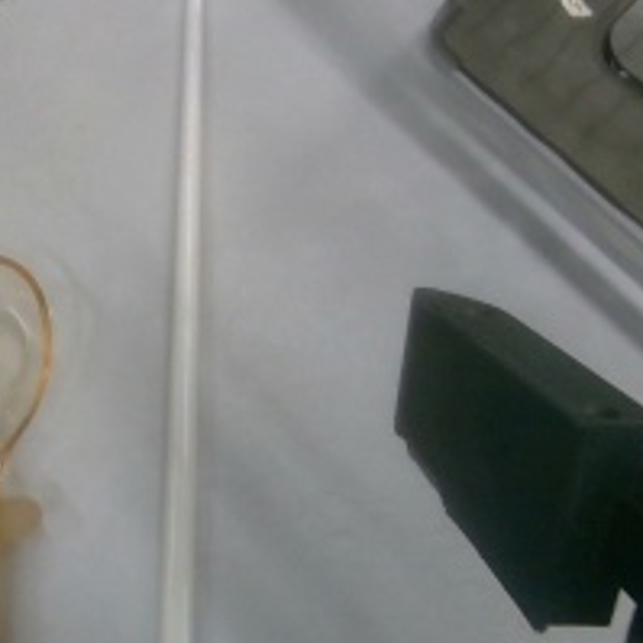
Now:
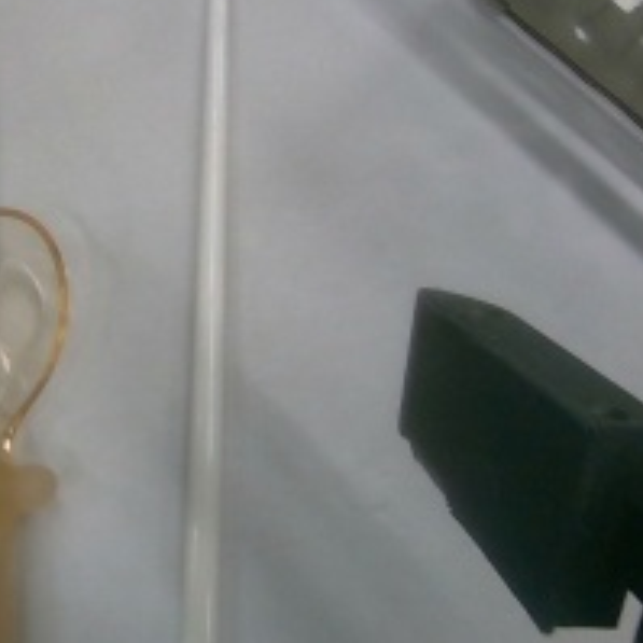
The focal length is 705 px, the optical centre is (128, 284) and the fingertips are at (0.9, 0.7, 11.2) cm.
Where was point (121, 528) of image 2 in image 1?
[102, 554]
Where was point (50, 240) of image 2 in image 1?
[34, 284]
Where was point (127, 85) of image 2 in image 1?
[107, 134]
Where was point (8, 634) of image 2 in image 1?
out of view
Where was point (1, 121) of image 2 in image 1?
out of view
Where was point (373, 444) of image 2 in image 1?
[337, 473]
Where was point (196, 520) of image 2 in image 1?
[173, 545]
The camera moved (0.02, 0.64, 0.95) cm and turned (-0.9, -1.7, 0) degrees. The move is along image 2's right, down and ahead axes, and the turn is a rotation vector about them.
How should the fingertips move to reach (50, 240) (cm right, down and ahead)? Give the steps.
In image 1: (34, 284)
Lens distortion: small
With the camera's turn undone = (34, 284) rotated by (0.9, 1.7, 0) degrees = (55, 273)
Disparity in y = 273 - 240 = 33 px
Pixels from centre = 273 - 284 = -11 px
Depth = (focal length * move down - pixels from centre * move ahead) / disparity = (705 * 0.64 - (-11) * 0.95) / 33 = (451.2 - (-10.45)) / 33 = 461.65 / 33 = 14.0 cm
Right of the camera = (x - centre x) * depth / focal length = (50 - 128) * 14.0 / 705 = -1.5 cm
Down from the camera = (y - centre y) * depth / focal length = (240 - 284) * 14.0 / 705 = -0.9 cm
Offset = (right, down, depth) - fingertips = (-1.5, -0.9, 14.0) - (0.9, 0.7, 11.2) = (-2.4, -1.6, 2.8) cm
Between the fingers? no
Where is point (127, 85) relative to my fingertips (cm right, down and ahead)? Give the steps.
In image 1: (107, 134)
Lens distortion: small
With the camera's turn undone = (107, 134) rotated by (0.9, 1.7, 0) degrees = (128, 122)
Disparity in y = 122 - 85 = 37 px
Pixels from centre = 122 - 284 = -162 px
Depth = (focal length * move down - pixels from centre * move ahead) / disparity = (705 * 0.64 - (-162) * 0.95) / 37 = (451.2 - (-153.9)) / 37 = 605.1 / 37 = 16.4 cm
Right of the camera = (x - centre x) * depth / focal length = (127 - 128) * 16.4 / 705 = 0.0 cm
Down from the camera = (y - centre y) * depth / focal length = (85 - 284) * 16.4 / 705 = -4.6 cm
Offset = (right, down, depth) - fingertips = (0.0, -4.6, 16.4) - (0.9, 0.7, 11.2) = (-0.9, -5.3, 5.2) cm
Between the fingers? no
